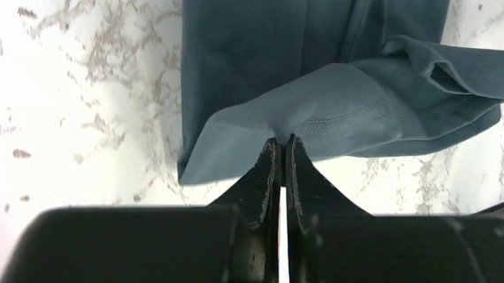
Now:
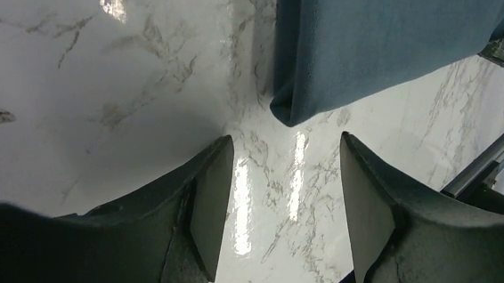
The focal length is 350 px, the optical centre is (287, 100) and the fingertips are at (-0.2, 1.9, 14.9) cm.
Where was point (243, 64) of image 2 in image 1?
[158, 136]
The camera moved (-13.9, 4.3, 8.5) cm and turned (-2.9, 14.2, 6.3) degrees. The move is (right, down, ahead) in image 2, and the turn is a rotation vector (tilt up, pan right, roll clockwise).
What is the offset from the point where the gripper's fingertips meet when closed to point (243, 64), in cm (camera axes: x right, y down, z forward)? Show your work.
In image 1: (158, 136)
Lens distortion: small
Without the rotation = (158, 136) rotated by (2.9, -14.2, -6.3) degrees = (53, 143)
Shift in x = 53 - 243 = -190 px
Pixels from centre = 53 - 287 = -234 px
Depth = (focal length * move right - pixels from centre * move ahead) / shift = (350 * (-13.9) - (-234) * 8.5) / (-190) = (-4865 - (-1989)) / (-190) = -2876 / (-190) = 15.1 cm
Right of the camera = (x - centre x) * depth / focal length = (243 - 287) * 15.1 / 350 = -1.9 cm
Down from the camera = (y - centre y) * depth / focal length = (64 - 100) * 15.1 / 350 = -1.6 cm
From the fingertips = (right, down, depth) - fingertips = (-1.9, -1.6, 15.1) - (-0.2, 1.9, 14.9) = (-1.7, -3.5, 0.2) cm
Between the fingers? no
